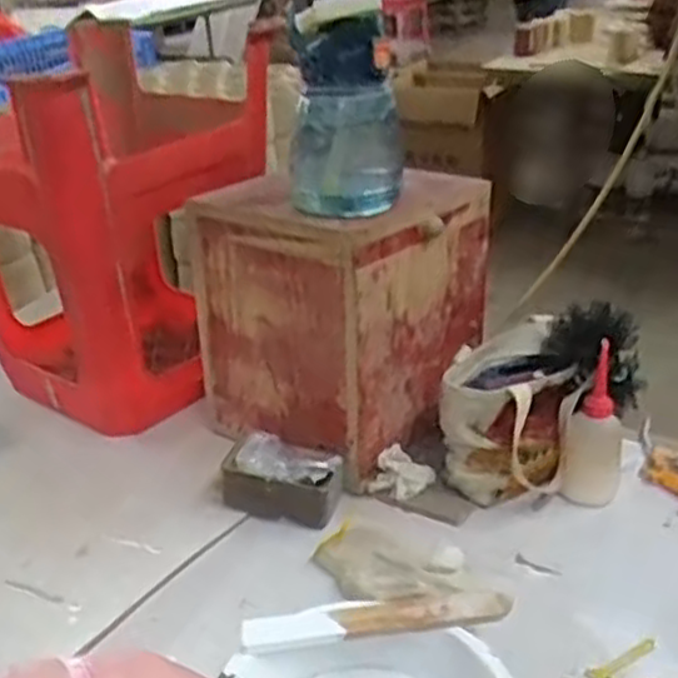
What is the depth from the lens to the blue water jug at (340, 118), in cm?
89.1
